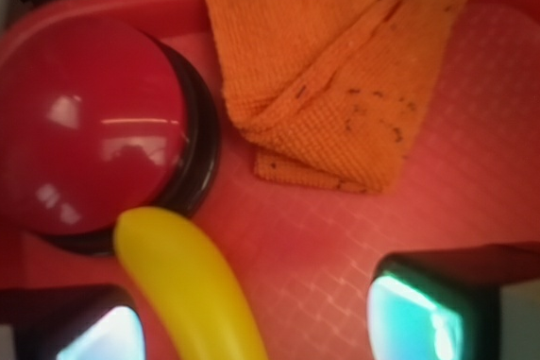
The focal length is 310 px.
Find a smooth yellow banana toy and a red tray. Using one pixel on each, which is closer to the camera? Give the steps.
Smooth yellow banana toy: pixel (181, 271), depth ≈ 8.8 cm
Red tray: pixel (487, 177), depth ≈ 12.7 cm
Compare the depths: 8.8 < 12.7
Closer: smooth yellow banana toy
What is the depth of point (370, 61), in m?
0.098
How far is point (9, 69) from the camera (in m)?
0.094
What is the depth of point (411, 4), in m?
0.098
